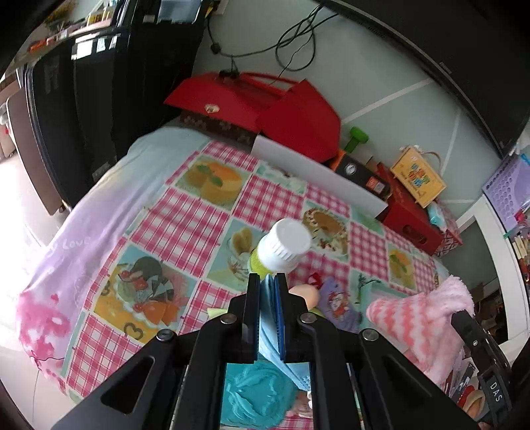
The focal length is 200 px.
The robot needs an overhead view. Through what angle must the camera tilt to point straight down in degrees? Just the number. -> 42
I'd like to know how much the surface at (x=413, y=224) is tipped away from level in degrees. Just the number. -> 67
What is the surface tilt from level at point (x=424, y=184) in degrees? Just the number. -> 90
